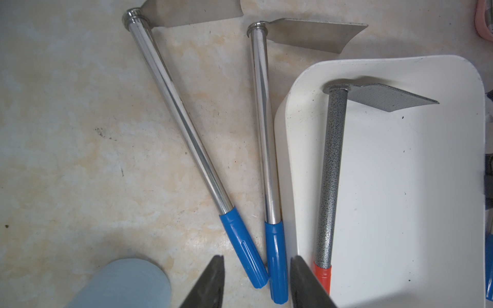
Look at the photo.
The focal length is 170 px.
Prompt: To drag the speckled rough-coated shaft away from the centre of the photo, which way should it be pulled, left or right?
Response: Right

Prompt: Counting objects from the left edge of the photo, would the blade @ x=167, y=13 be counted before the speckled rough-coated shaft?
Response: Yes

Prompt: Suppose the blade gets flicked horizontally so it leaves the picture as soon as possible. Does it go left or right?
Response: Left

